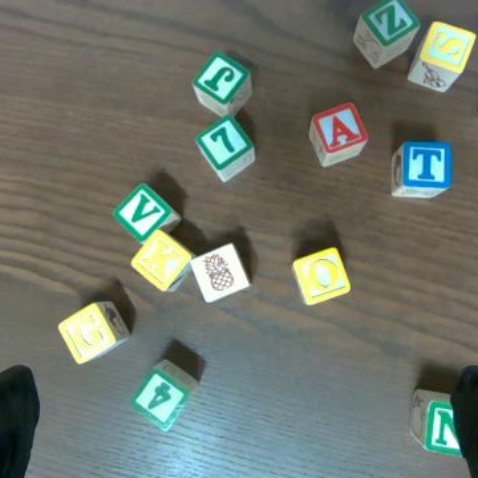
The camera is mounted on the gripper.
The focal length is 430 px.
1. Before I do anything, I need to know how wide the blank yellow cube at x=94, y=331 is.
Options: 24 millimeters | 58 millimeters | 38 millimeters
38 millimeters
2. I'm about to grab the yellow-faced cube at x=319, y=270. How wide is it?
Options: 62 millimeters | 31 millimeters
31 millimeters
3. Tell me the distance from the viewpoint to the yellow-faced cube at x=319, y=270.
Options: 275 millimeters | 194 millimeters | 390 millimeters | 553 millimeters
275 millimeters
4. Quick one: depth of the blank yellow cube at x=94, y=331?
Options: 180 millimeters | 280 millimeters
280 millimeters
